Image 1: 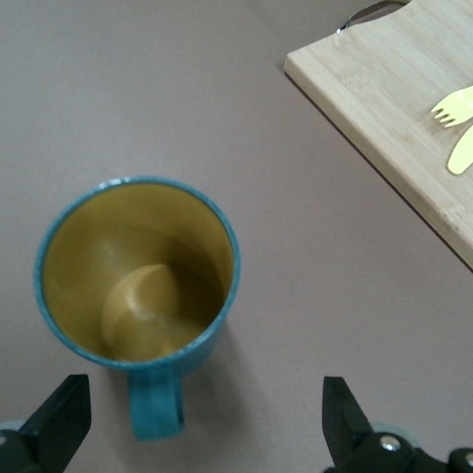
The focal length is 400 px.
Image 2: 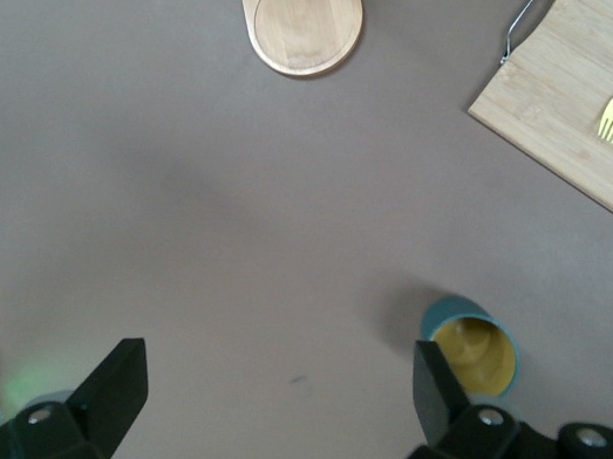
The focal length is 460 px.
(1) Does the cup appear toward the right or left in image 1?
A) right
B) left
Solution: B
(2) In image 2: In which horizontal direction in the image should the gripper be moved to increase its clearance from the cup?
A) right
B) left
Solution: B
